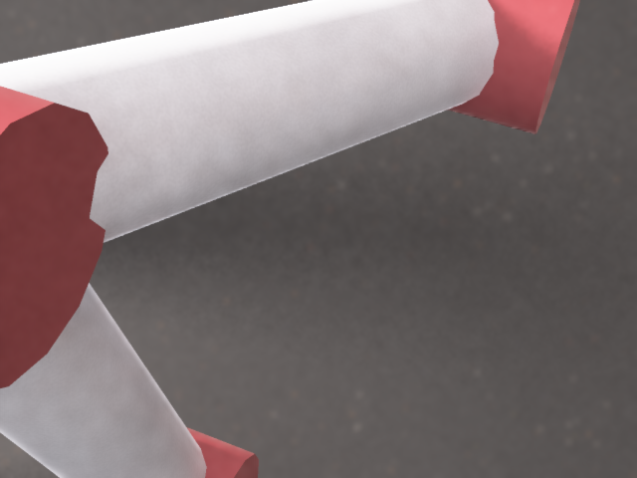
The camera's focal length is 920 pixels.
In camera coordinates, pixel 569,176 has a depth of 598 mm.
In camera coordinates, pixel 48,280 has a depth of 168 mm.
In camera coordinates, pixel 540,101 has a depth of 277 mm.
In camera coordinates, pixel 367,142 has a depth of 616 mm.
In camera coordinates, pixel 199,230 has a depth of 570 mm.
